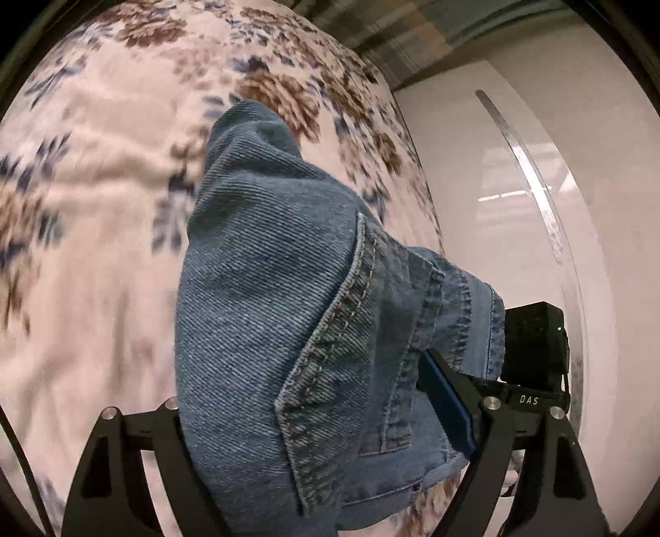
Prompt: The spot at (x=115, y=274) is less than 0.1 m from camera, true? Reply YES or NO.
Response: NO

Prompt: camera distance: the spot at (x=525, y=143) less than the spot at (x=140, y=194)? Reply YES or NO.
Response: NO

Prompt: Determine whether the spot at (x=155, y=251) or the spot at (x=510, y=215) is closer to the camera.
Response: the spot at (x=155, y=251)

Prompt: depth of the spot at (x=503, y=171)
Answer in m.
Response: 0.665 m

